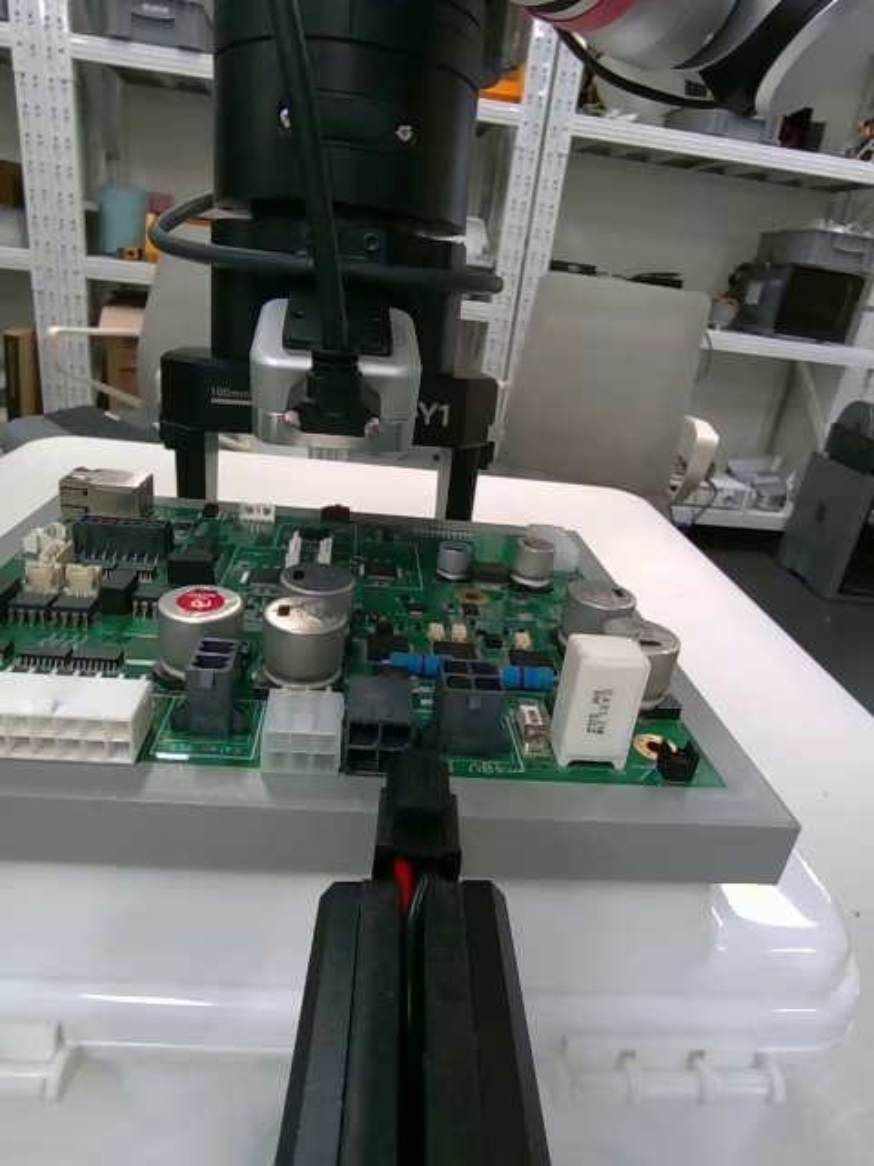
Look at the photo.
[INFO] approx. length of the white block at (598, 693): 1.0 inches
[INFO] depth of the black connector at (386, 715): 5.3 inches
[INFO] required jaw opening for the white block at (598, 693): 0.6 inches
[INFO] viewer distance to the white block at (598, 693): 5.2 inches
[INFO] real distance the black connector at (386, 715) to the white block at (598, 693): 1.5 inches
